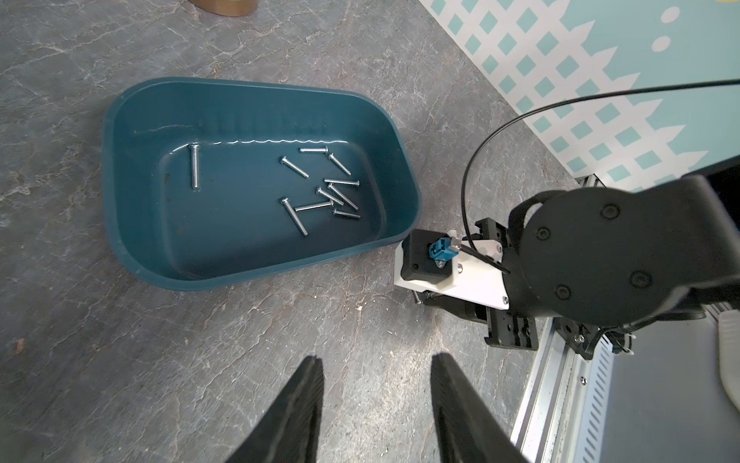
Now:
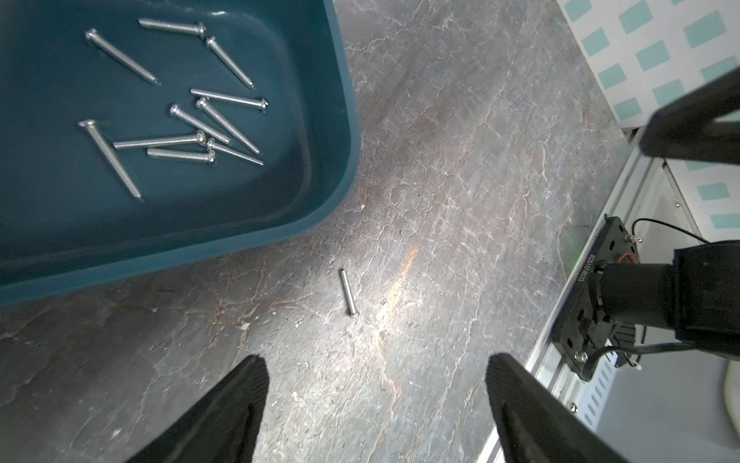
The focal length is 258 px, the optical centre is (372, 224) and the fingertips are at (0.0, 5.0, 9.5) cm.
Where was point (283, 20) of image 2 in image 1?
[364, 141]
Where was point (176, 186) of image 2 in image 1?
[321, 228]
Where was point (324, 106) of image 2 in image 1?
[394, 181]
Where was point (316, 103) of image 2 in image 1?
[386, 181]
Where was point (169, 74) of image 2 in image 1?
[313, 173]
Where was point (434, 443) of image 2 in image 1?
[483, 397]
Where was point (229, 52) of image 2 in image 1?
[339, 160]
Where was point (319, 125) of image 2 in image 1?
[388, 192]
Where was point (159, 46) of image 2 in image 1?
[307, 160]
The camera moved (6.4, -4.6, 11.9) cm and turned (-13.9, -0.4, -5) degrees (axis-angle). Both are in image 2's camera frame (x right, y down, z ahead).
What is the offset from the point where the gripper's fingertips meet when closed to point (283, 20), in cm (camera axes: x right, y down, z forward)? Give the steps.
In image 1: (364, 141)
Lens distortion: small
With the camera's turn undone = (364, 141) rotated by (13.9, 0.4, 5) degrees = (376, 64)
Shift in x = 376 − 283 = 93 px
Pixels from centre = 376 − 372 = 4 px
Depth = (focal length × move right − pixels from centre × move ahead) / shift = (258 × 6.4 − 4 × 11.9) / 93 = (1651.2 − 47.6) / 93 = 1603.6 / 93 = 17.2 cm
Right of the camera ≈ -6.0 cm
Down from the camera ≈ -12.7 cm
Offset = (right, down, depth) − fingertips = (-6.0, -12.7, 17.2) − (0.0, 5.0, 9.5) = (-6.0, -17.7, 7.7) cm
Is that point where the fingertips would close? no
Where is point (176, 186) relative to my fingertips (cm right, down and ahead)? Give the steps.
In image 1: (321, 228)
Lens distortion: small
With the camera's turn undone = (321, 228) rotated by (13.9, 0.4, 5) degrees = (324, 160)
Shift in x = 324 − 176 = 148 px
Pixels from centre = 324 − 372 = -48 px
Depth = (focal length × move right − pixels from centre × move ahead) / shift = (258 × 6.4 − (-48) × 11.9) / 148 = (1651.2 − (-571.2)) / 148 = 2222.4 / 148 = 15.0 cm
Right of the camera = (x − centre x) × depth / focal length = (176 − 372) × 15.0 / 258 = -11.4 cm
Down from the camera = (y − centre y) × depth / focal length = (186 − 224) × 15.0 / 258 = -2.2 cm
Offset = (right, down, depth) − fingertips = (-11.4, -2.2, 15.0) − (0.0, 5.0, 9.5) = (-11.4, -7.2, 5.5) cm
Is that point where the fingertips would close? no
